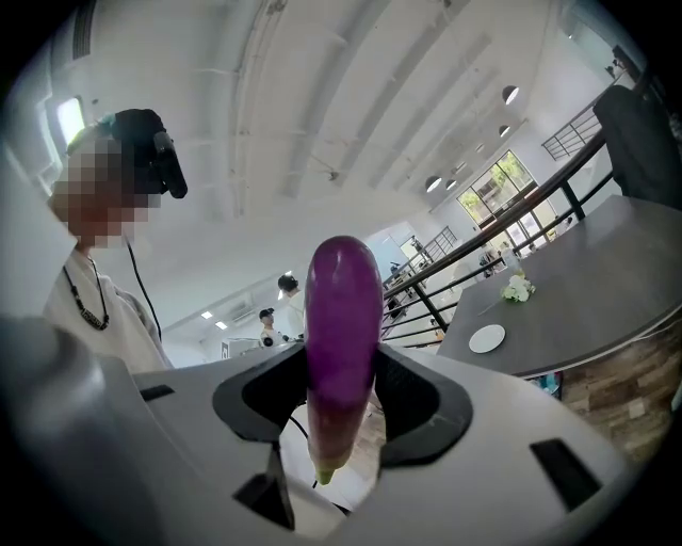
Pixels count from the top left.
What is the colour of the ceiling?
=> White.
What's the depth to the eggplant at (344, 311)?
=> 8 centimeters
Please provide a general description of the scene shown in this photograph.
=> A gripper holds a purple eggplant between its black jaws in a bright indoor space with a high white ceiling. A person wearing dark headgear and a necklace stands on the left, while a table with a plate and pale flowers stands on the right beside a dark railing. Other people and a large window are visible in the background.
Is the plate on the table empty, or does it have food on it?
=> The plate on the table appears to be empty.
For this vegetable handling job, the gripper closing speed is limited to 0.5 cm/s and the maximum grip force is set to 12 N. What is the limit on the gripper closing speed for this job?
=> The gripper closing speed is limited to 0.5 cm/s.
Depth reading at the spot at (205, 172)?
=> 145 centimeters
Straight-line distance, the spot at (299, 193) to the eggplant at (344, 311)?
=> 354 centimeters
